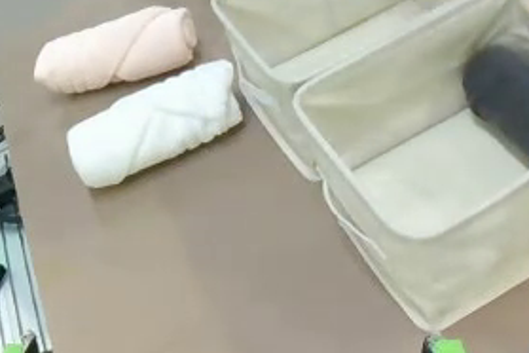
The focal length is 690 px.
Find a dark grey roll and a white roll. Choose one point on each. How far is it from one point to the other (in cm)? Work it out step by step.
Dark grey roll: at (516, 97), depth ≈ 64.3 cm
White roll: at (171, 116), depth ≈ 79.3 cm
Gap across the image ≈ 35.2 cm
Depth gap = 79.3 - 64.3 = 15.0 cm
Total distance = √(gap across the image² + depth gap²) = √(35.2² + 15.0²) = 38.3 cm
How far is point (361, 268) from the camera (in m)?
0.653
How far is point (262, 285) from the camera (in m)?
0.675
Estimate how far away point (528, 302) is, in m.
0.569
